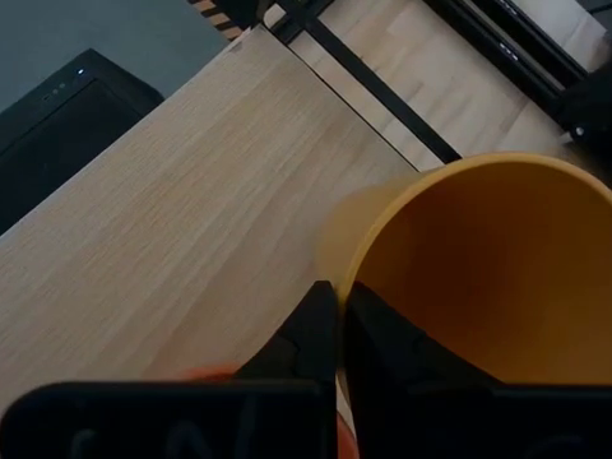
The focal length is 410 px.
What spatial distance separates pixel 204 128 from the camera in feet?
0.732

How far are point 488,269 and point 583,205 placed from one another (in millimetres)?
48

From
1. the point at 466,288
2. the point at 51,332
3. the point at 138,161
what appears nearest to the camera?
the point at 466,288

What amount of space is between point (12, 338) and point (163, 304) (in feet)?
0.212

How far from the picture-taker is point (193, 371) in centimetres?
19.7

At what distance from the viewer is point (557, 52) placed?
0.503 meters

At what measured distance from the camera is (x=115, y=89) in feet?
2.155

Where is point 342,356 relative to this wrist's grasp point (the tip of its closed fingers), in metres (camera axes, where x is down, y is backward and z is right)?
(0.008, 0.016, -0.002)

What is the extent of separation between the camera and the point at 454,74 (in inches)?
18.67

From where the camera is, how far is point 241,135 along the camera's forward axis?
22.8 centimetres

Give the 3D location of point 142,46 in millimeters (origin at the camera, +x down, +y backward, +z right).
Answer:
(-528, -1190, -473)

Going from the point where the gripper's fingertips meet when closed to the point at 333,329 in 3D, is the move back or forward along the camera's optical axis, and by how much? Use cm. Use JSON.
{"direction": "back", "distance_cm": 3.2}

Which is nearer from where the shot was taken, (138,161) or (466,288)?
(466,288)

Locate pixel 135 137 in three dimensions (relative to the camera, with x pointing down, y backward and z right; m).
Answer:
(-0.047, -0.211, -0.087)

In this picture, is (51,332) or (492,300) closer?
(492,300)

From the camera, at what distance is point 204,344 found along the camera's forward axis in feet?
0.662

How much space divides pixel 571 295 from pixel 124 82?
723 mm

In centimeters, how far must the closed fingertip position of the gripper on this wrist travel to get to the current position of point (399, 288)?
8.1

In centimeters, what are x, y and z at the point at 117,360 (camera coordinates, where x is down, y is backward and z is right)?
(6.0, -18.9, -8.7)

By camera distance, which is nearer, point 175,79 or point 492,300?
point 492,300

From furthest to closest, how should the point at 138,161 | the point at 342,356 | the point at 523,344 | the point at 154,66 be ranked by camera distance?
the point at 154,66, the point at 138,161, the point at 523,344, the point at 342,356

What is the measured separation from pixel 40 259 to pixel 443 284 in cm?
18.0

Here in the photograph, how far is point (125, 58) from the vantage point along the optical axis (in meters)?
1.167

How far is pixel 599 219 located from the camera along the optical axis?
0.111m

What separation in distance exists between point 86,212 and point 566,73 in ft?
1.817

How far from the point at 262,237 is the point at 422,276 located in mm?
87

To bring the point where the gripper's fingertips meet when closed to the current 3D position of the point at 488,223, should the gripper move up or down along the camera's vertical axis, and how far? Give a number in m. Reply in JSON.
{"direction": "up", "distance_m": 0.022}
